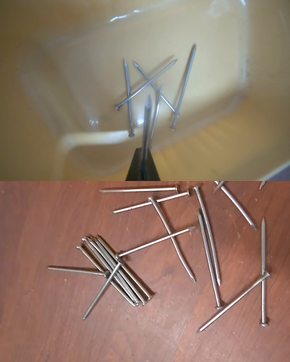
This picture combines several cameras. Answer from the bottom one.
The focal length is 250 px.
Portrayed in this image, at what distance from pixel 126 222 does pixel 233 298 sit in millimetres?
109

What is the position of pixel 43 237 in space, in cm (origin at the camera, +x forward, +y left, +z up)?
(25.8, 10.0, 3.2)

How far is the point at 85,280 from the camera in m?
0.24

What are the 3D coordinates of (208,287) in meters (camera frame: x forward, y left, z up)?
(0.193, -0.051, -0.012)

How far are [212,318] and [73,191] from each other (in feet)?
0.54

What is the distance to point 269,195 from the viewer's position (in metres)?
0.17

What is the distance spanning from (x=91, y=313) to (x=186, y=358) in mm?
98

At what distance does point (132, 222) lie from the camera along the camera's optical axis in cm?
21.4

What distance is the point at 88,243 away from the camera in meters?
0.23

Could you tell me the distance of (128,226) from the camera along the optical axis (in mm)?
217

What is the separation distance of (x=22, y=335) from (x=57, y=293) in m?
0.07

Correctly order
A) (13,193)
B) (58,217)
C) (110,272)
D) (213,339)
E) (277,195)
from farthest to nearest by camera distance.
(13,193), (58,217), (110,272), (213,339), (277,195)

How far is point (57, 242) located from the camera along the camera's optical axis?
0.25 metres

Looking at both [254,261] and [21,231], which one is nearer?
[254,261]

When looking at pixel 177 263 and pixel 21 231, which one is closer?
pixel 177 263

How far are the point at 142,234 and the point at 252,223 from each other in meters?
0.09

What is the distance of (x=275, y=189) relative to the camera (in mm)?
164

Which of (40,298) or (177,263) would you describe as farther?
(40,298)

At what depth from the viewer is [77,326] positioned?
25.4 centimetres

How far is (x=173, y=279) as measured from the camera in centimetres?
20.5

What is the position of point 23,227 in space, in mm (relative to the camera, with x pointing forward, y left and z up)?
(267, 123, 43)

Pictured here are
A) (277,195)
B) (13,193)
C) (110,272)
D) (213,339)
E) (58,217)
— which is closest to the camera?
(277,195)

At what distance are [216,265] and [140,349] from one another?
100mm
